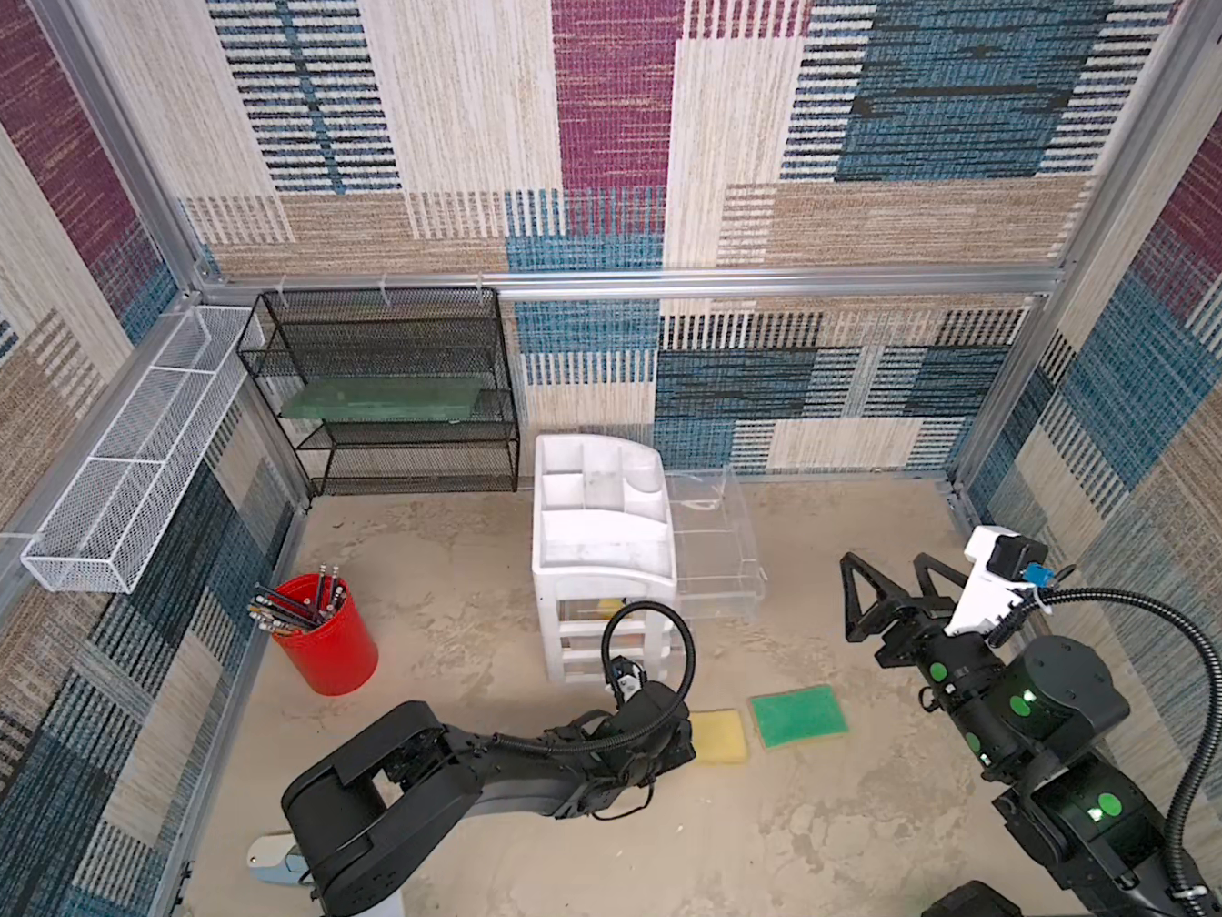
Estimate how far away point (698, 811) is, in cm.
86.9
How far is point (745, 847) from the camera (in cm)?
84.4
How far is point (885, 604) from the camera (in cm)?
56.4
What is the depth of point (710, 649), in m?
1.01
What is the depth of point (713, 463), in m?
1.26
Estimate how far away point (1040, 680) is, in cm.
46.4
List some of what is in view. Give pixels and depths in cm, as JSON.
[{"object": "clear plastic drawer", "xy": [719, 574], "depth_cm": 93.4}, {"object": "green sponge", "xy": [792, 716], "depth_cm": 93.0}]
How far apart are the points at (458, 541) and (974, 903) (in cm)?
85.5
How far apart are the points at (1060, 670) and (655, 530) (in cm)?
48.5
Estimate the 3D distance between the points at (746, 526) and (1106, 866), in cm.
53.4
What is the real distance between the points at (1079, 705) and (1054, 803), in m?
0.09
